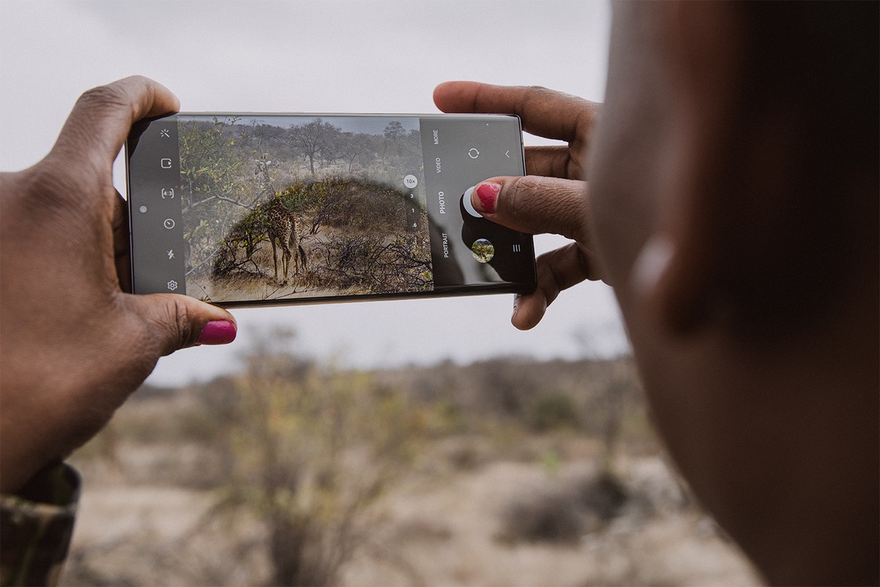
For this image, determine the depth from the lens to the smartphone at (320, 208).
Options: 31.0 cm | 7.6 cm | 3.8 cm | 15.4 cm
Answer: 31.0 cm
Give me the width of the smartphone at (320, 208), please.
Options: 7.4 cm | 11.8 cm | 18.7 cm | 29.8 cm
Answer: 7.4 cm
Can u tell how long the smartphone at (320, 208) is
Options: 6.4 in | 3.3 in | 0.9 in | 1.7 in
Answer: 6.4 in
